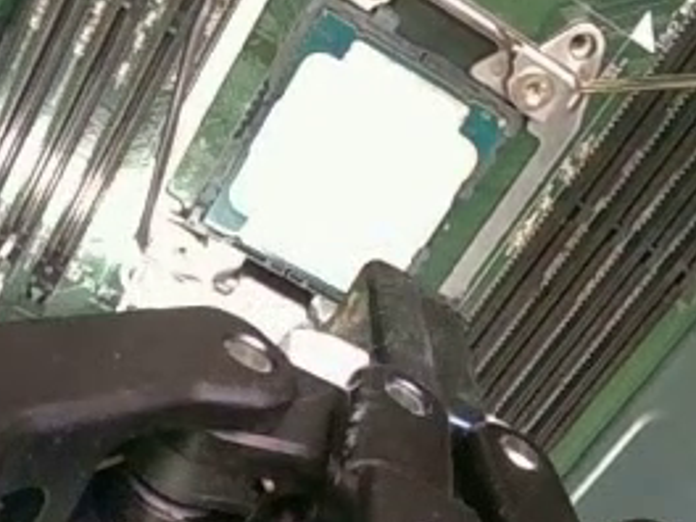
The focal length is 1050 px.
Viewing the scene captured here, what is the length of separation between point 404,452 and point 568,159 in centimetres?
14.1

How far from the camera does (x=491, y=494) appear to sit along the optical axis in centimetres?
11.7

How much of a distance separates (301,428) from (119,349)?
0.023 meters

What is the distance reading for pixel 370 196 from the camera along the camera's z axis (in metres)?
0.230

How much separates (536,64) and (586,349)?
71 mm

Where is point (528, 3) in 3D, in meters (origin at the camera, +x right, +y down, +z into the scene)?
(0.037, -0.053, 0.224)

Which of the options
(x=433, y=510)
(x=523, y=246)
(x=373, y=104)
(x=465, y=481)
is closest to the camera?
(x=433, y=510)

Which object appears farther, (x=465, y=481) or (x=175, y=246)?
(x=175, y=246)

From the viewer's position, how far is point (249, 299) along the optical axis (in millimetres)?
241

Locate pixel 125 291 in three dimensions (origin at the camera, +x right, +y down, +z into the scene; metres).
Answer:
(-0.053, 0.007, 0.246)

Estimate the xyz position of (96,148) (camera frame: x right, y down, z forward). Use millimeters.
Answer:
(-55, -24, 231)

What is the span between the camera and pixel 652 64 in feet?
0.756

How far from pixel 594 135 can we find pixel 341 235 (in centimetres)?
6.0

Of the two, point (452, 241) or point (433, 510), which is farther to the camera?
point (452, 241)

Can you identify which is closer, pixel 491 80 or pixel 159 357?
pixel 159 357

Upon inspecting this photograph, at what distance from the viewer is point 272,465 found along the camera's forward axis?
10.8 centimetres

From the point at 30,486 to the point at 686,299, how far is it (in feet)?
0.630

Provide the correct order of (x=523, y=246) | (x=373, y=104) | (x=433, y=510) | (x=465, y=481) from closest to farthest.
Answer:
1. (x=433, y=510)
2. (x=465, y=481)
3. (x=373, y=104)
4. (x=523, y=246)

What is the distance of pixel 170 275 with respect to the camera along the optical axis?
0.240 meters

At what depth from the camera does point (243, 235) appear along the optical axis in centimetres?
23.6

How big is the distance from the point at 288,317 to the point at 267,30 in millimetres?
64

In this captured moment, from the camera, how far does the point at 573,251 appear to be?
24.5 centimetres

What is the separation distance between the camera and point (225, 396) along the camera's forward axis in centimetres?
10.4
